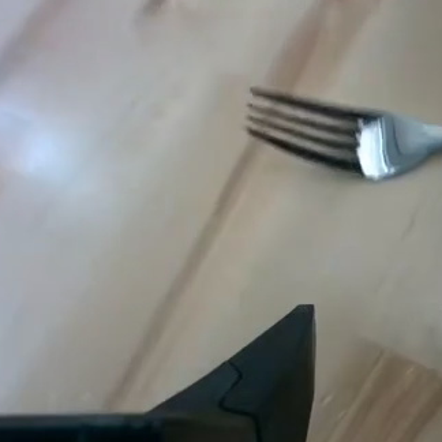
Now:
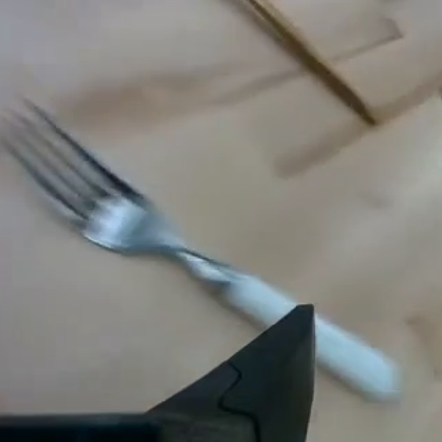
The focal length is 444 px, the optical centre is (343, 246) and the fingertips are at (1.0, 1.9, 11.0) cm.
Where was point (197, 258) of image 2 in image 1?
out of view
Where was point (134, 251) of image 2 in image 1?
[410, 166]
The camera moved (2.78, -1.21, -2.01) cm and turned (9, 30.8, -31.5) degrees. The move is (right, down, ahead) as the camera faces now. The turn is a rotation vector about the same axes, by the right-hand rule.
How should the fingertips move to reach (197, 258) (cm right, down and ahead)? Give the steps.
Match in image 1: out of view, so can't triangulate
Depth by eye ≈ 17.0 cm
Right of the camera = (x - centre x) · depth / focal length = (197 - 343) · 17.0 / 444 = -5.6 cm
Down from the camera = (y - centre y) · depth / focal length = (258 - 246) · 17.0 / 444 = 0.5 cm
Offset = (right, down, depth) - fingertips = (-5.6, 0.5, 17.0) - (1.0, 1.9, 11.0) = (-6.6, -1.4, 6.0) cm
Between the fingers? no
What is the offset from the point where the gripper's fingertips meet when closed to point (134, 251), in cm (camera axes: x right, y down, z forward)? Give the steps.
Match in image 1: (410, 166)
Lens distortion: small
With the camera's turn undone = (410, 166) rotated by (-9, -30.8, 31.5) degrees = (190, 214)
Parallax in x = 190 - 134 = 56 px
Pixels from centre = 190 - 343 = -153 px
Depth = (focal length · move right - pixels from centre · move ahead) / parallax = (444 · 2.78 - (-153) · (-2.01)) / 56 = (1234.32 - 307.53) / 56 = 926.79 / 56 = 16.5 cm
Right of the camera = (x - centre x) · depth / focal length = (134 - 343) · 16.5 / 444 = -7.8 cm
Down from the camera = (y - centre y) · depth / focal length = (251 - 246) · 16.5 / 444 = 0.2 cm
Offset = (right, down, depth) - fingertips = (-7.8, 0.2, 16.5) - (1.0, 1.9, 11.0) = (-8.8, -1.7, 5.5) cm
Between the fingers? no
